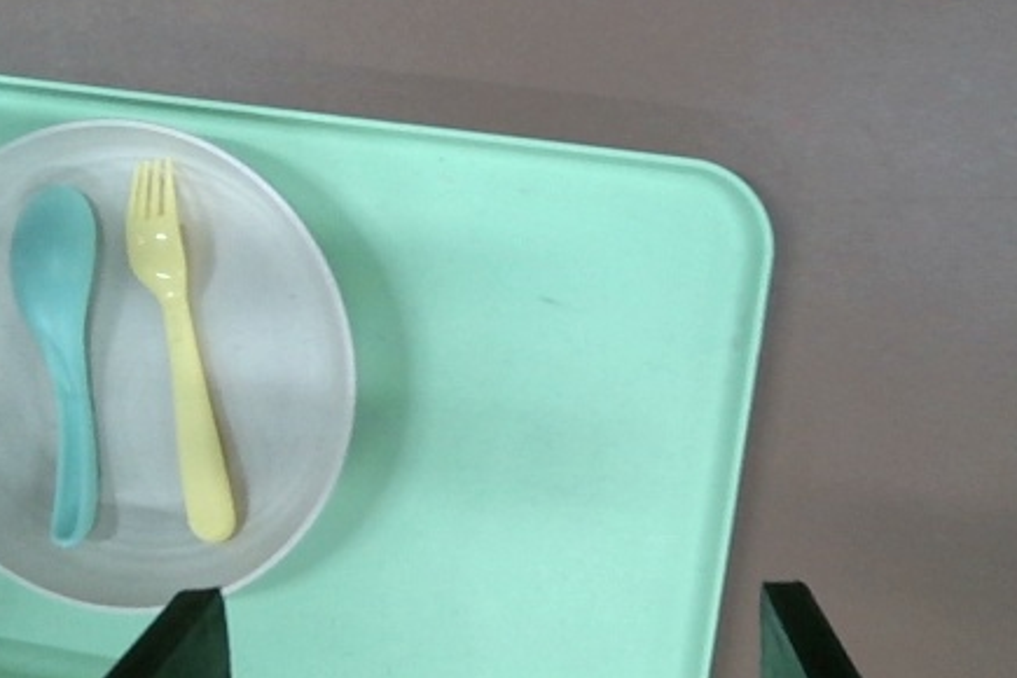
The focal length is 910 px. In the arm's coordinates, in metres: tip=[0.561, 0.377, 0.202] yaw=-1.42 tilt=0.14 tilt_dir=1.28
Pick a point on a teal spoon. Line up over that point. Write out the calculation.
Teal spoon: at (59, 340)
Where the gripper would land: (588, 394)
Error right in the picture ≈ -0.213 m
Error up in the picture ≈ 0.024 m
Picture right, in the arm's axes = (cos(yaw), sin(yaw)) = (cos(-1.42), sin(-1.42)) = (0.150, -0.989)
Picture up, in the arm's axes = (-sin(yaw), cos(yaw)) = (0.989, 0.150)
Move = error right * picture right + error up * picture up = -0.213 * (0.150, -0.989) + 0.024 * (0.989, 0.150) = (-0.008, 0.214) m
New position = tip + move = (0.561, 0.377) + (-0.008, 0.214) = (0.553, 0.591) m
Distance to move = sqrt((-0.008)^2 + 0.214^2) = 0.214 m
Lined up to begin with (within 0.02 m)? 0.214 >= 0.02, so no
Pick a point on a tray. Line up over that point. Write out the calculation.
Tray: at (550, 410)
Where the gripper would land: (588, 394)
Error right in the picture ≈ -0.016 m
Error up in the picture ≈ -0.007 m
Picture right, in the arm's axes = (cos(yaw), sin(yaw)) = (cos(-1.42), sin(-1.42)) = (0.150, -0.989)
Picture up, in the arm's axes = (-sin(yaw), cos(yaw)) = (0.989, 0.150)
Move = error right * picture right + error up * picture up = -0.016 * (0.150, -0.989) + (-0.007) * (0.989, 0.150) = (-0.009, 0.015) m
New position = tip + move = (0.561, 0.377) + (-0.009, 0.015) = (0.552, 0.392) m
Distance to move = sqrt((-0.009)^2 + 0.015^2) = 0.017 m
Lined up to begin with (within 0.02 m)? 0.017 < 0.02, so yes
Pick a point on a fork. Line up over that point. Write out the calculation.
Fork: at (181, 365)
Where the gripper would land: (588, 394)
Error right in the picture ≈ -0.165 m
Error up in the picture ≈ 0.013 m
Picture right, in the arm's axes = (cos(yaw), sin(yaw)) = (cos(-1.42), sin(-1.42)) = (0.150, -0.989)
Picture up, in the arm's axes = (-sin(yaw), cos(yaw)) = (0.989, 0.150)
Move = error right * picture right + error up * picture up = -0.165 * (0.150, -0.989) + 0.013 * (0.989, 0.150) = (-0.012, 0.165) m
New position = tip + move = (0.561, 0.377) + (-0.012, 0.165) = (0.549, 0.542) m
Distance to move = sqrt((-0.012)^2 + 0.165^2) = 0.165 m
Lined up to begin with (within 0.02 m)? 0.165 >= 0.02, so no
